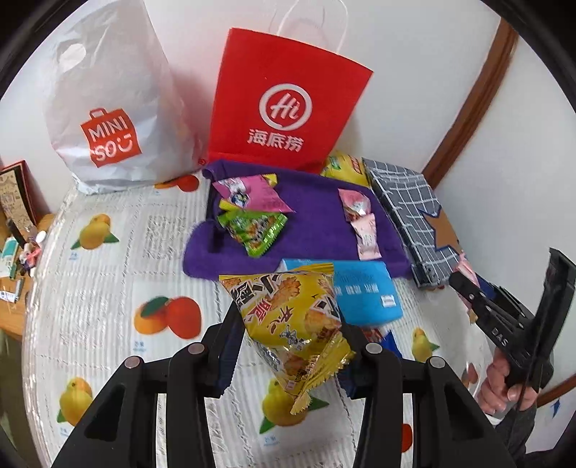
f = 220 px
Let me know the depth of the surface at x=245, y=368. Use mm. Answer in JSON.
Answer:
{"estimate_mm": 214}
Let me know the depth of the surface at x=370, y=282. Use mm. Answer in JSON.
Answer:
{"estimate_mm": 259}
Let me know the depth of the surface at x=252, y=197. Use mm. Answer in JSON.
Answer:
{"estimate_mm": 295}
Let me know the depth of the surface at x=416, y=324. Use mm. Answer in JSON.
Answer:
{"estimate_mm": 316}
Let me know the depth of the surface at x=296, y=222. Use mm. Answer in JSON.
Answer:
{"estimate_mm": 365}
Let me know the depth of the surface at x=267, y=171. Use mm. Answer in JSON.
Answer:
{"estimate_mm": 385}
